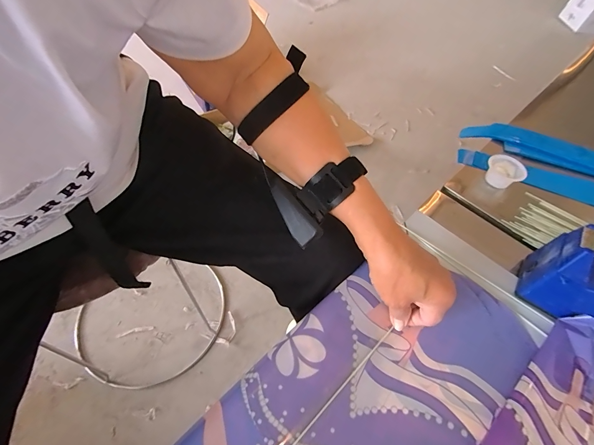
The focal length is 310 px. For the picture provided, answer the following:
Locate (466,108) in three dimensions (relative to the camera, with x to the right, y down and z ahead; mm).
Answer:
(721, -483, 1312)

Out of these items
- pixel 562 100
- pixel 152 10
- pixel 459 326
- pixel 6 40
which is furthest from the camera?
pixel 562 100

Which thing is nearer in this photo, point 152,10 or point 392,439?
point 152,10

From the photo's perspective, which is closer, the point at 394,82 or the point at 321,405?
the point at 321,405

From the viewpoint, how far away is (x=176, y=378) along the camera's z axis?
70.6 cm

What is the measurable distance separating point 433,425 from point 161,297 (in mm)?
702

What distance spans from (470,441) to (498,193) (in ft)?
1.125

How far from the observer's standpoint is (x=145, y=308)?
0.784 meters

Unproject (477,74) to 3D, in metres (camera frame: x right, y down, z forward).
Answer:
(0.962, -0.791, 1.646)

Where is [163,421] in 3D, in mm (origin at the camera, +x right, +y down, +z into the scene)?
(-282, 422, 656)

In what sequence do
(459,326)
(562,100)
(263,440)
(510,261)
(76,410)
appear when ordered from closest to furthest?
(263,440)
(459,326)
(510,261)
(76,410)
(562,100)

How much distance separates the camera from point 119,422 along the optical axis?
0.647 meters

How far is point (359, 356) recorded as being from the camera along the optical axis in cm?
32.3

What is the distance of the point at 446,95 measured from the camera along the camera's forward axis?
4.580 ft

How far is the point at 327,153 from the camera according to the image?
0.277 metres

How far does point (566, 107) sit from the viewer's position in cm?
100.7

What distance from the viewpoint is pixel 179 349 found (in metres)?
0.739

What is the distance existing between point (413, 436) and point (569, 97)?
3.902 feet

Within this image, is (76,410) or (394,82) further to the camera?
(394,82)

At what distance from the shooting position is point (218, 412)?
0.288 metres

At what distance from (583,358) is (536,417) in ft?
0.311

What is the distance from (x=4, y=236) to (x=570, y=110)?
1.393 m

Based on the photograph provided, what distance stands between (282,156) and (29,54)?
0.608ft
